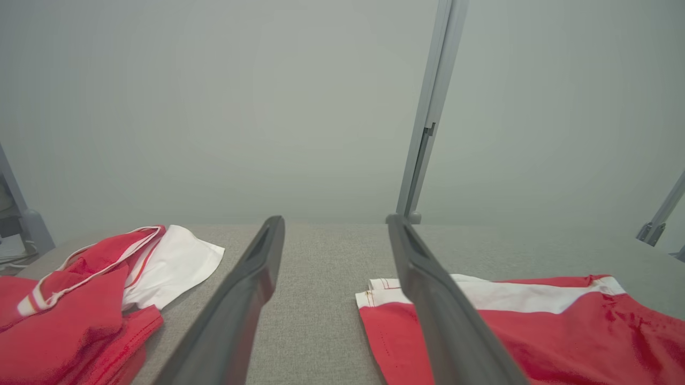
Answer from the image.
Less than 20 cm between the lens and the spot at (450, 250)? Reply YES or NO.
NO.

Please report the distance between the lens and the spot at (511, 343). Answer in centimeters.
Estimated at 21.4 cm.

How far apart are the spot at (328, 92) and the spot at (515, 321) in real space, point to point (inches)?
Roughly 21.8 in in a straight line.

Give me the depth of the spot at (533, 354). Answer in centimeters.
Somewhere near 20.6 cm.

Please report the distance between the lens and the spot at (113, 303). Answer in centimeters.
21.3 cm or so.

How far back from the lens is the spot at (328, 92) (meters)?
About 0.605 m from the camera.

